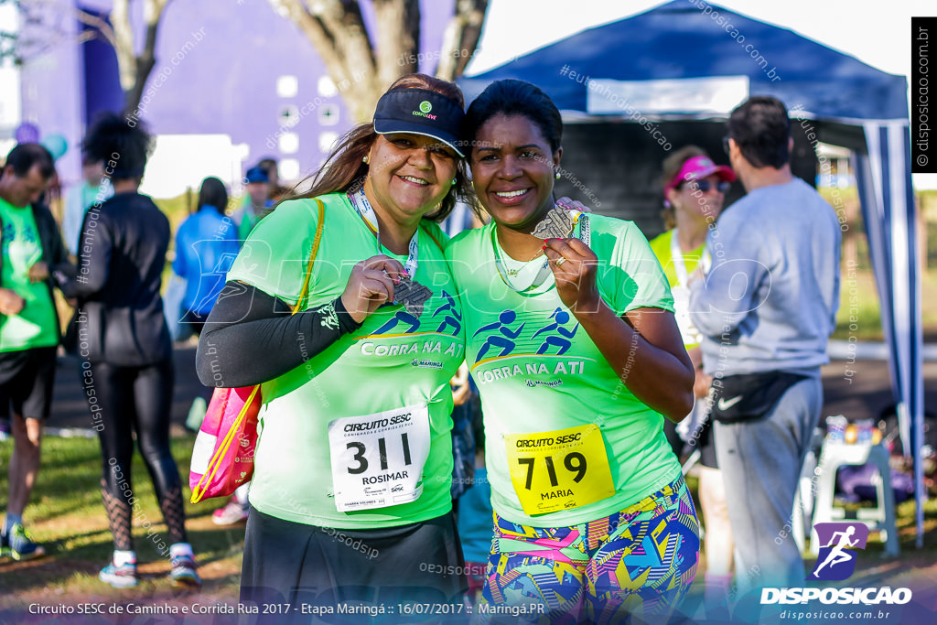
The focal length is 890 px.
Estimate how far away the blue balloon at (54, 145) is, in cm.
735.7
